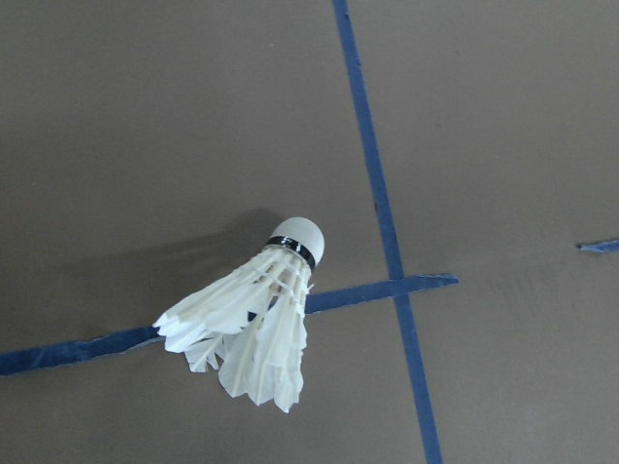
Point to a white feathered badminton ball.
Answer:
(262,330)

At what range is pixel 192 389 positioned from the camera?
8.40 inches

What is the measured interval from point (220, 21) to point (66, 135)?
10.4 centimetres

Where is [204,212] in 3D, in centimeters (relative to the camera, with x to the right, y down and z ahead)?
(-5.3, -1.0, 23.1)

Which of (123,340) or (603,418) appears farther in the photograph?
(603,418)

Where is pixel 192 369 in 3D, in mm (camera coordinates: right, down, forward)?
(-53, 63, 208)

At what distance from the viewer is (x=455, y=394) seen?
0.265 m

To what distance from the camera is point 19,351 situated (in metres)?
0.191

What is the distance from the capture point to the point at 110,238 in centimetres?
21.3

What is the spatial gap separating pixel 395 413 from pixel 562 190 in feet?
0.664

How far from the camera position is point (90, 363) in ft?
0.656

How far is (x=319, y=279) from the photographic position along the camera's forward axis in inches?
9.73

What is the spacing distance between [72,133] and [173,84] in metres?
0.055

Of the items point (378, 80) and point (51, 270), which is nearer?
point (51, 270)

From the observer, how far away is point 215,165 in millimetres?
238

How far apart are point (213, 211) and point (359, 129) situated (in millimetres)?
102

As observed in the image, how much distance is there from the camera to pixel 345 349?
245 mm

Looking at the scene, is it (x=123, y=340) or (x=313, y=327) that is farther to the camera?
(x=313, y=327)
